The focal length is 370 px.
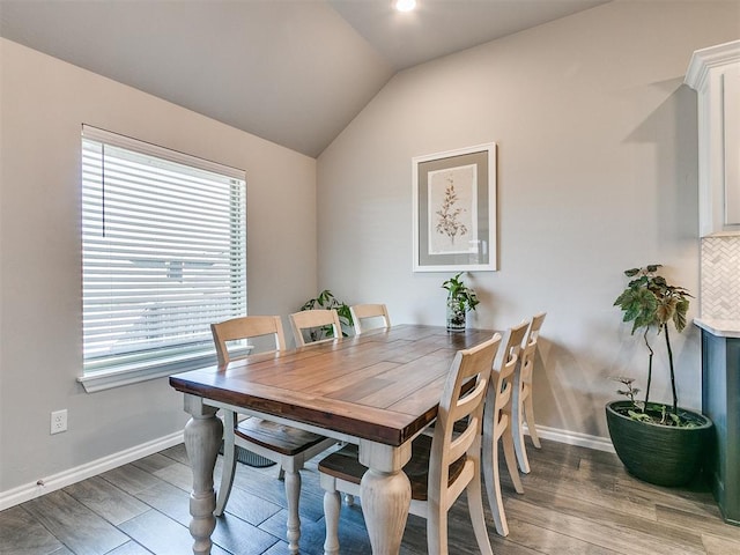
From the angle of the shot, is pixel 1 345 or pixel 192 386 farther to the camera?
pixel 1 345

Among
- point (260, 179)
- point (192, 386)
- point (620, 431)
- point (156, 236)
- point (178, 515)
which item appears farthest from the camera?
point (260, 179)

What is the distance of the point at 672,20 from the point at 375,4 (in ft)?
6.24

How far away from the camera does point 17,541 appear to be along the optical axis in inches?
63.5

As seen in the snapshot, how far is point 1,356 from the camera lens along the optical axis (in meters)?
1.85

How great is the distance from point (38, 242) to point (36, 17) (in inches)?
43.8

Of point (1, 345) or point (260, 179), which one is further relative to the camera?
point (260, 179)

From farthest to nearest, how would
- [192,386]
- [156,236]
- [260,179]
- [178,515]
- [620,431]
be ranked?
[260,179]
[156,236]
[620,431]
[178,515]
[192,386]

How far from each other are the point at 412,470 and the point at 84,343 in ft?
6.62

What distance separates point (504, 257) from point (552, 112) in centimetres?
109

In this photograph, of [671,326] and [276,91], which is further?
[276,91]

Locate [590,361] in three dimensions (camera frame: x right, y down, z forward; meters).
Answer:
(1.52, 0.58, 2.55)

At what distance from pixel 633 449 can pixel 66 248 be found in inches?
133

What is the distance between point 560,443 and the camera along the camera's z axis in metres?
2.60

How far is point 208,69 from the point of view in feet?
8.17

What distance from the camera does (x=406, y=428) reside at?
0.98 meters

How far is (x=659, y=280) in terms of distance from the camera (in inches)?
86.9

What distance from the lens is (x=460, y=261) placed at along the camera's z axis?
9.91 ft

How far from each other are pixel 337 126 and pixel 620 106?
7.54 ft

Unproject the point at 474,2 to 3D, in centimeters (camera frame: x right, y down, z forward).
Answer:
(72, -189, 255)

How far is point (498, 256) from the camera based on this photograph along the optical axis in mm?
2873

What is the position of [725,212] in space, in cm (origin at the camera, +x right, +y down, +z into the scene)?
(189, -35, 197)

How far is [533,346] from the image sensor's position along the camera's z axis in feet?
7.41
